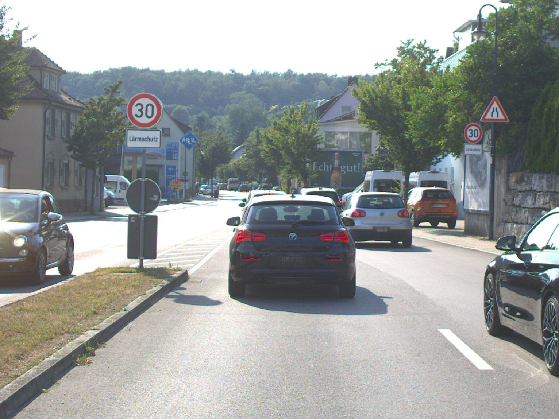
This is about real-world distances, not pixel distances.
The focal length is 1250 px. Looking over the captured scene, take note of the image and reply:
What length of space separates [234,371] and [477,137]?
27.5m

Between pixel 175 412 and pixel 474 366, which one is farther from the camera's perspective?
pixel 474 366

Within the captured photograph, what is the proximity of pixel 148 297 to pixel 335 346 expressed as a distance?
14.9 feet

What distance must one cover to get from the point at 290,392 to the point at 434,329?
4584 mm

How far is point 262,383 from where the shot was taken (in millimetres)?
9897

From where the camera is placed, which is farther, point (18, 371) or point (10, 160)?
point (10, 160)

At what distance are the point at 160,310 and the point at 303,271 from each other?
1934 mm

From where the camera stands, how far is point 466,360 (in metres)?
11.3

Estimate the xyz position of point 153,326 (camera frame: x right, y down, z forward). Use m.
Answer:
(-1.38, 1.27, 13.71)

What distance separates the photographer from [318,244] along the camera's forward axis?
16412 millimetres

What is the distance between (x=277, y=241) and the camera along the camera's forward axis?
16.3m

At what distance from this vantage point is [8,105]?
45927 millimetres

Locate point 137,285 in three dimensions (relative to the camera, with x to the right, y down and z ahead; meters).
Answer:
(-2.02, 1.08, 17.80)

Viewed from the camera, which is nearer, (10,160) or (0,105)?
(0,105)

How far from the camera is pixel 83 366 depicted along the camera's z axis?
10.3 m

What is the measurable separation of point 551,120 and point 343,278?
1984cm

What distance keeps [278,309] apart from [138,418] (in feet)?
25.6

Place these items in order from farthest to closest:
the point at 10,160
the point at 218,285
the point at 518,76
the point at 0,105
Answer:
the point at 10,160 → the point at 0,105 → the point at 518,76 → the point at 218,285

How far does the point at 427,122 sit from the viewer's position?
43.7 metres

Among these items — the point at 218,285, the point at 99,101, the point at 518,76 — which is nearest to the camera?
the point at 218,285

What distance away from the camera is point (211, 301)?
17.0 meters

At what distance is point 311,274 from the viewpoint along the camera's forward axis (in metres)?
16.3

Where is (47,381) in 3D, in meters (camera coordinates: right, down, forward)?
(-1.70, 1.25, 9.21)
